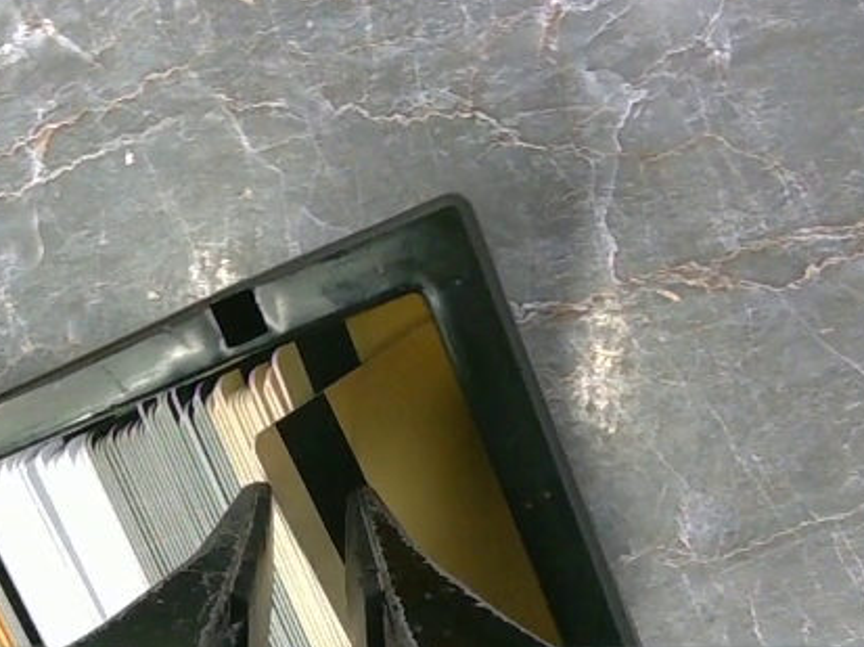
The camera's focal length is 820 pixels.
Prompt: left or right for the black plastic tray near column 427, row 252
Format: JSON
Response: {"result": "right"}

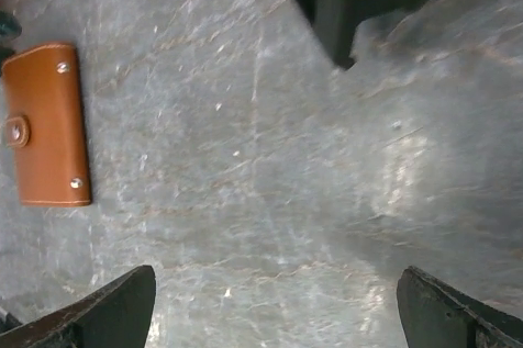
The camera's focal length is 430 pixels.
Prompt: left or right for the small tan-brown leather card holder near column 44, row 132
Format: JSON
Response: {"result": "left"}

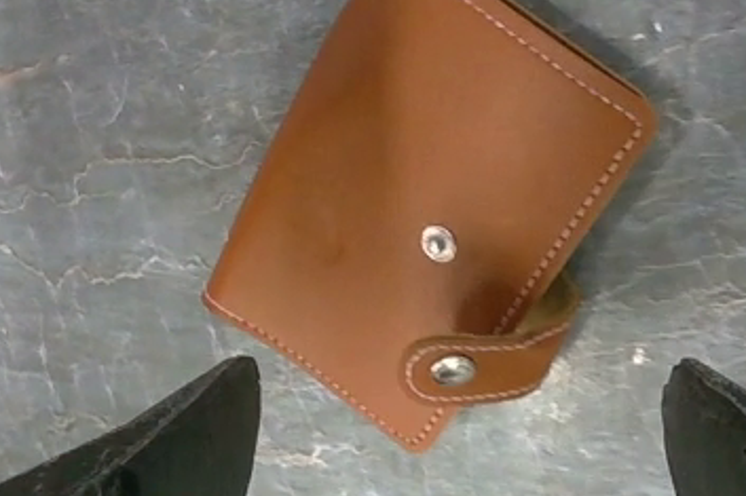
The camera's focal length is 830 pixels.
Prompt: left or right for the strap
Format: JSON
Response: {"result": "right"}

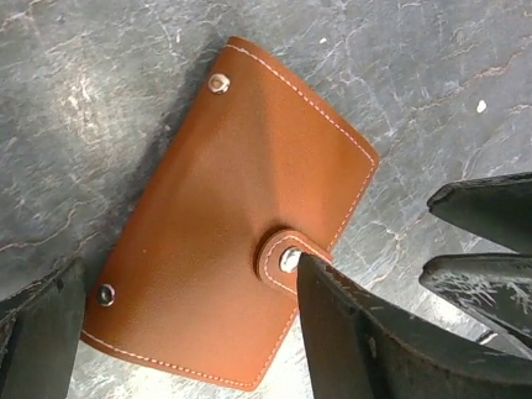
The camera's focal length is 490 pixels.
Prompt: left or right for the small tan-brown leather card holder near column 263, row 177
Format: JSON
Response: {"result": "right"}

